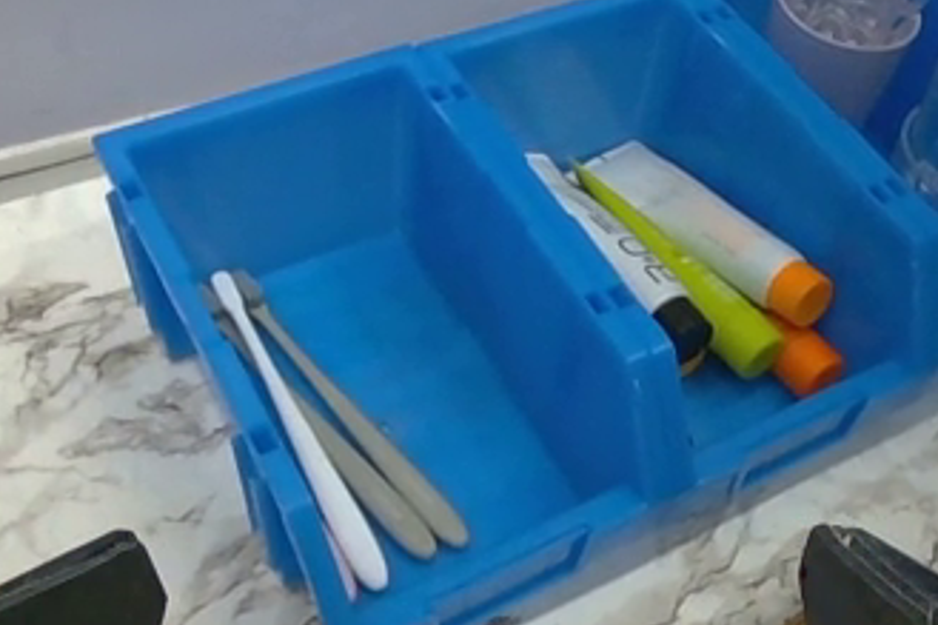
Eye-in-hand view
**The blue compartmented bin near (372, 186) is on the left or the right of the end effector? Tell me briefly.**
left

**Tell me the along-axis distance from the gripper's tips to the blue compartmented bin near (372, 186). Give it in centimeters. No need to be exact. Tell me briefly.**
Around 37 cm forward.

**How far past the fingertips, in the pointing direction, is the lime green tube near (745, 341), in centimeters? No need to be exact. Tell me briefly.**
29 cm or so.

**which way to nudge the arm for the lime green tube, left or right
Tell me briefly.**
The lime green tube? right.

